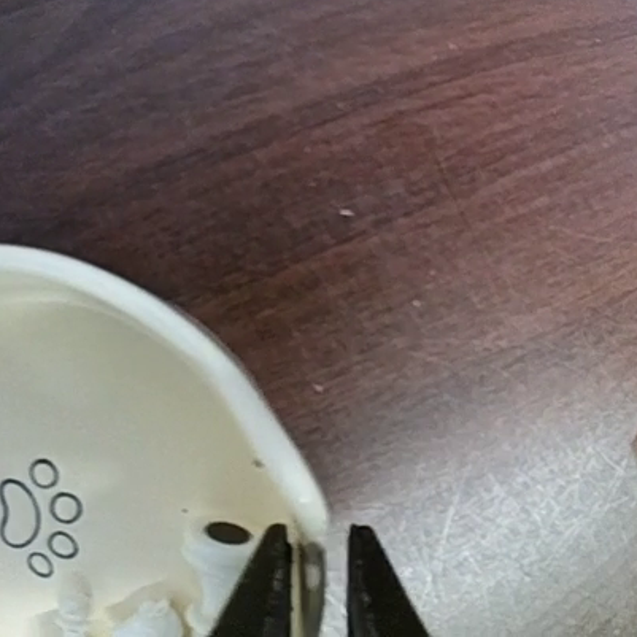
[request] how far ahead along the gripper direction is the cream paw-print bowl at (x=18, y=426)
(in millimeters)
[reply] 20 mm
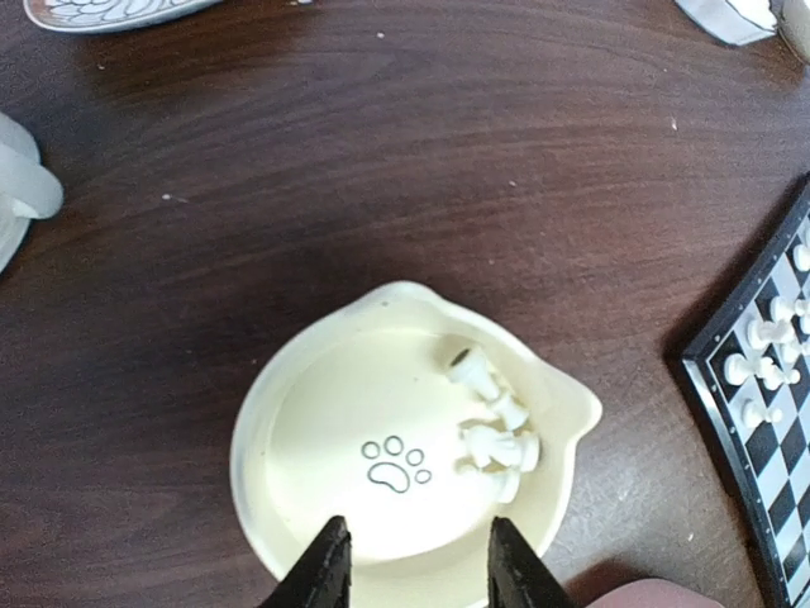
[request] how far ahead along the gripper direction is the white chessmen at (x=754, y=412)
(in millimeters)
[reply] 93 mm
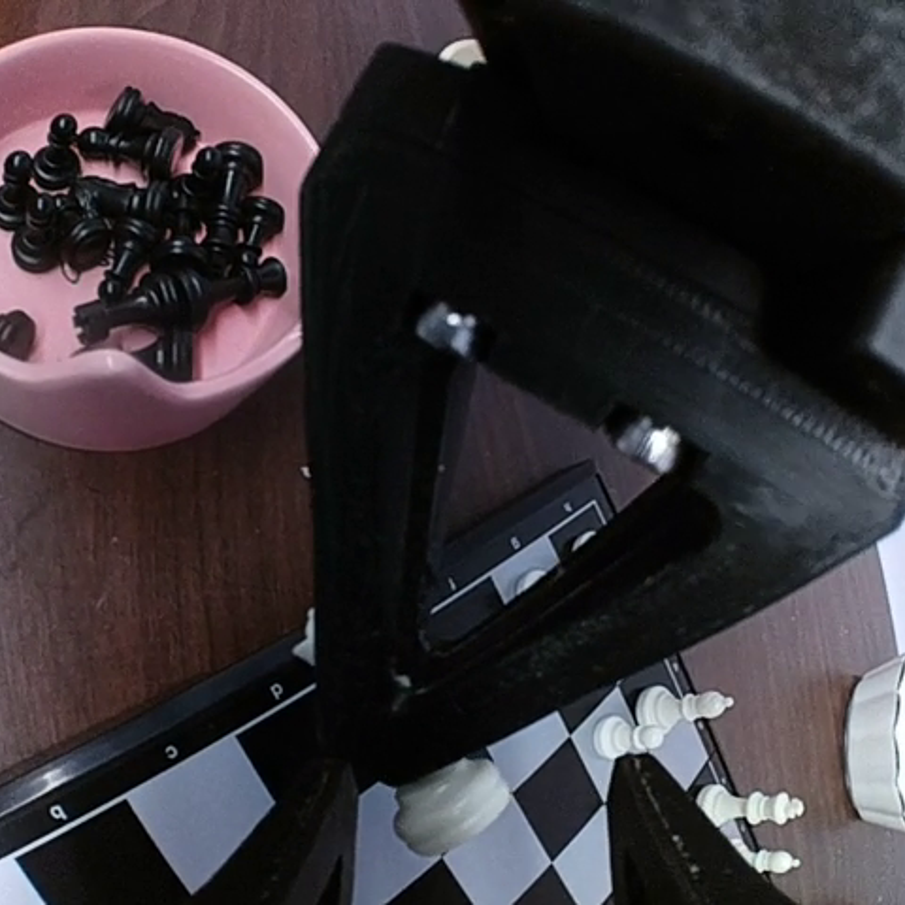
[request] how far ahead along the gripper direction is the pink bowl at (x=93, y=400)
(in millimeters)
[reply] 47 mm
